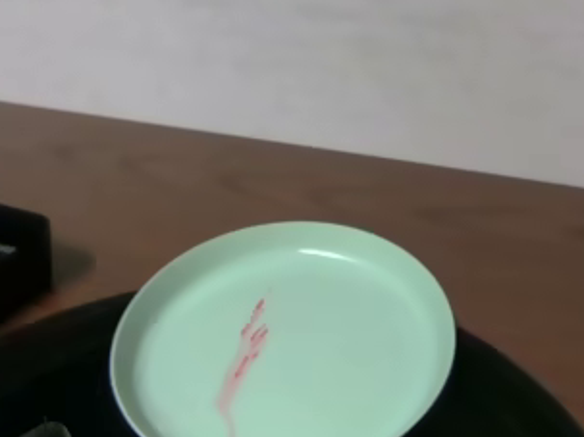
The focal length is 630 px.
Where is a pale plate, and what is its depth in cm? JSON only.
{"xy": [286, 337], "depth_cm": 35.4}
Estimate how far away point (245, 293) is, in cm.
37.6
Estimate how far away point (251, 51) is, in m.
0.619
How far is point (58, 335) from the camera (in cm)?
36.0
